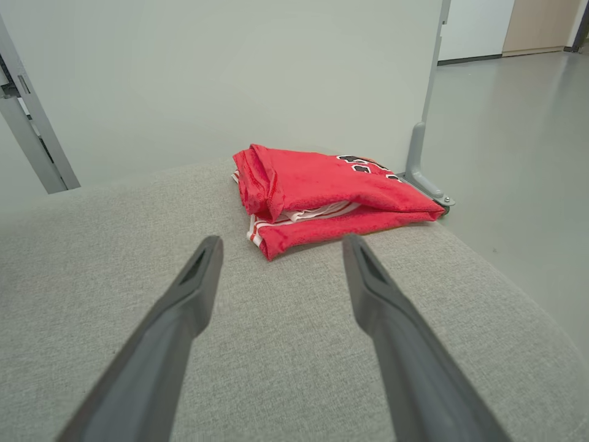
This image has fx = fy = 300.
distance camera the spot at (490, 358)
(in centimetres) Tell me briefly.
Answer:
The spot at (490, 358) appears at a camera distance of 21.0 centimetres.
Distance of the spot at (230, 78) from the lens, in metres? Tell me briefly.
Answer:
The spot at (230, 78) has a depth from the camera of 0.691 metres.
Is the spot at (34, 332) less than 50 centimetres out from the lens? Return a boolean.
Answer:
True
